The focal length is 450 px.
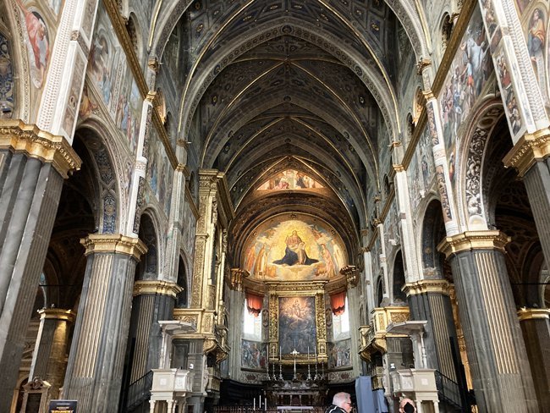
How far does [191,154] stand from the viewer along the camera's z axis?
72.0 ft

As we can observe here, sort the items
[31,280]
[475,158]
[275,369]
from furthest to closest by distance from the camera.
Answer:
[275,369]
[475,158]
[31,280]

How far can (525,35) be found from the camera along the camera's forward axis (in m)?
8.40

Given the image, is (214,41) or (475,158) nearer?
(475,158)

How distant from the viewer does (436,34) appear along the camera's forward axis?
46.9 ft

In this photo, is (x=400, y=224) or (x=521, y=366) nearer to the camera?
(x=521, y=366)

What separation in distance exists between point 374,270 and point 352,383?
1051cm

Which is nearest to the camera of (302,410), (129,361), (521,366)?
(521,366)

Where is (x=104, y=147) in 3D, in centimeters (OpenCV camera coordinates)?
(-431, -149, 1134)

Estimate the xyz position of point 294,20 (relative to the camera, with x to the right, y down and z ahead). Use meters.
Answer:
(0.90, -8.75, 21.14)

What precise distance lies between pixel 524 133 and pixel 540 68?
122 cm

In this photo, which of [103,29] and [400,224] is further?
[400,224]

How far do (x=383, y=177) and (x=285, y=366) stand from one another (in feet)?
61.4

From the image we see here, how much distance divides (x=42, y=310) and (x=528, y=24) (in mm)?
19957

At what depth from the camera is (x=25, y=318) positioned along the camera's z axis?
7180 millimetres

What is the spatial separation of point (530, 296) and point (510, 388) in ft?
32.2

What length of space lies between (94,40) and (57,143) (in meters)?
3.77

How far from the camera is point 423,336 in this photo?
1459cm

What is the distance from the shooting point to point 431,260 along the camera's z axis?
52.2 ft

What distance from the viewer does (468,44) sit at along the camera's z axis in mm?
11180

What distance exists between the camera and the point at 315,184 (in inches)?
1420

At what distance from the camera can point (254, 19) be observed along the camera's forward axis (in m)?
20.8

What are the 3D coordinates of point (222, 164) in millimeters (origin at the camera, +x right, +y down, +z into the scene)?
(-3203, -2578, 27609)
